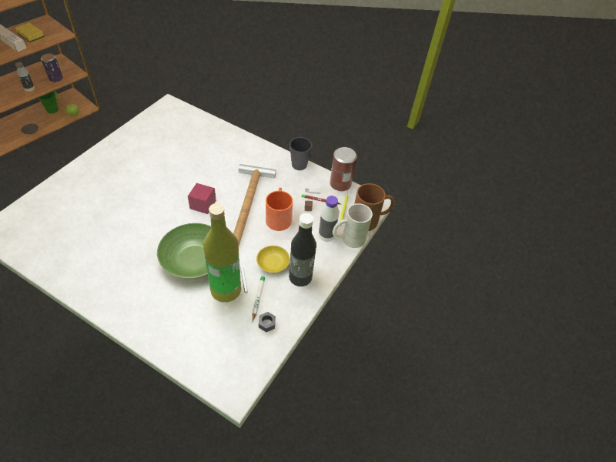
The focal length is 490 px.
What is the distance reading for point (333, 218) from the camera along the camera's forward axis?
1.260 metres

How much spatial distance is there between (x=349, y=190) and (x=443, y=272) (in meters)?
0.867

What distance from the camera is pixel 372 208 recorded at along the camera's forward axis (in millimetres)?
1293

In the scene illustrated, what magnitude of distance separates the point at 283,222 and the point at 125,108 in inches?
69.36

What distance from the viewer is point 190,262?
1.257m

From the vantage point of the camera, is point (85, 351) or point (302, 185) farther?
point (85, 351)

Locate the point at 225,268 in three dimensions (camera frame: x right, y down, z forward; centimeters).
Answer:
(-18.2, 8.3, 108.6)

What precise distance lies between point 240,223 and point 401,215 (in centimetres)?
118.3

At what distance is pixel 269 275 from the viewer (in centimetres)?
125.4

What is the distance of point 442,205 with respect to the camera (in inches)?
93.82

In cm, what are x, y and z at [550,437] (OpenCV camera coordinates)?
(84.9, 72.3, 171.4)

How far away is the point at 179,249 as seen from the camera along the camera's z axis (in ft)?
4.201

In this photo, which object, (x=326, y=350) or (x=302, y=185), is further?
(x=326, y=350)

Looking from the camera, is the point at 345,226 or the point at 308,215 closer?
the point at 308,215

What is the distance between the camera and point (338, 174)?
1.403 m

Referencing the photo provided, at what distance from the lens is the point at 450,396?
178.1 centimetres

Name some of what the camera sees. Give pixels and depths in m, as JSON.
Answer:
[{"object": "mug", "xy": [276, 216], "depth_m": 1.301}, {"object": "bottle", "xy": [222, 258], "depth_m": 1.054}, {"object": "bowl", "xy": [184, 250], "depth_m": 1.279}, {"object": "cup", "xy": [299, 157], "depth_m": 1.450}]

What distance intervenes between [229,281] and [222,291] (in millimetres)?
43
